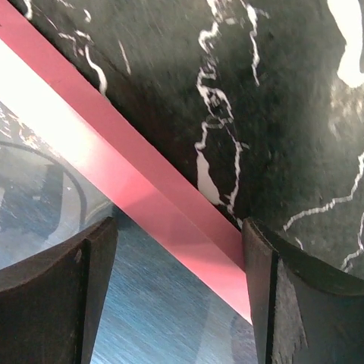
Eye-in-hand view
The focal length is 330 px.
- distance gripper fingertips→the pink rail seen at (160,197)?
Options: 36 mm | 23 mm
- 23 mm
